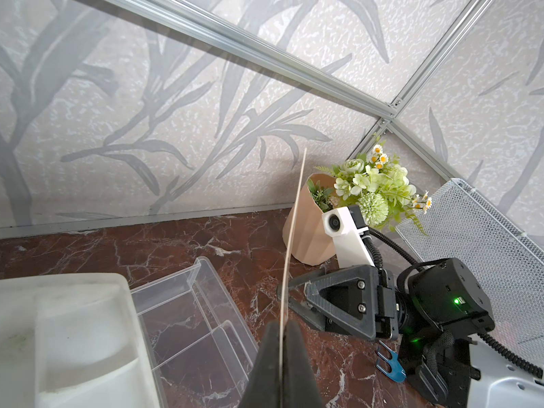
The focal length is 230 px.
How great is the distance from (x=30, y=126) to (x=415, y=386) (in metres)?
0.596

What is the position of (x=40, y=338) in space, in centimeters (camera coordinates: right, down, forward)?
(-15.0, 8.2, 15.6)

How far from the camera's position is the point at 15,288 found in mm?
160

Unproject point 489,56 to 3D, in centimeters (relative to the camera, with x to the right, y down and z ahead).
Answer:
(52.6, -33.2, 52.5)

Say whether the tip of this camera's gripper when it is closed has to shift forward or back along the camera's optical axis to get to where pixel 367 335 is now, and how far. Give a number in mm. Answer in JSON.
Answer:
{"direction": "forward", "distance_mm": 116}

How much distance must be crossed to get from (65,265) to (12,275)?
2.33 inches

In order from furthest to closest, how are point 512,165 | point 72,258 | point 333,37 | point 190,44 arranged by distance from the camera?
point 512,165 > point 333,37 > point 72,258 > point 190,44

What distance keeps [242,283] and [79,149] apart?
0.381 meters

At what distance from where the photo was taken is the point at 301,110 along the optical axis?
549 mm

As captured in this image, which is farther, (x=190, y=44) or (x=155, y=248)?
(x=155, y=248)

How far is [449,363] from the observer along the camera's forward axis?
25.8cm

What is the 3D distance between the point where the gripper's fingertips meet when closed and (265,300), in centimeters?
46.0

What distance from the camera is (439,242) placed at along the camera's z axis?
59.8 cm

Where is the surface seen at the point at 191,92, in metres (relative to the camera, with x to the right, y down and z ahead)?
(-0.137, -0.181, 0.401)

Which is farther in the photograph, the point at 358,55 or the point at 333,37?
the point at 358,55

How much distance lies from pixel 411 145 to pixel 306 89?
0.368 metres

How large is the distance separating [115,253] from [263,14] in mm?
472

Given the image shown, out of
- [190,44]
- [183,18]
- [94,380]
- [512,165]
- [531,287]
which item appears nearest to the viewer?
[94,380]

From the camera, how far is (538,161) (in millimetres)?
476

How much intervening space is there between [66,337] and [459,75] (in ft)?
2.821

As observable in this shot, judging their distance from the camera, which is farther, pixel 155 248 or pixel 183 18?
pixel 155 248

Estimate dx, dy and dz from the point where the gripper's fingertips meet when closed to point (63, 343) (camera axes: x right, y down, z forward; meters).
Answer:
(-0.167, 0.052, 0.091)

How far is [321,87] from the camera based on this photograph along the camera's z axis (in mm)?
468

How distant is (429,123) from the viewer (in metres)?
0.627

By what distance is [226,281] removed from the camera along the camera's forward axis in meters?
0.514

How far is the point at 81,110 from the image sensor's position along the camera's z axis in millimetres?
348

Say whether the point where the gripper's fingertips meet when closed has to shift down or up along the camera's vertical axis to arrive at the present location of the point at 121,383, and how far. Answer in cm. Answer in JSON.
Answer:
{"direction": "down", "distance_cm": 8.1}
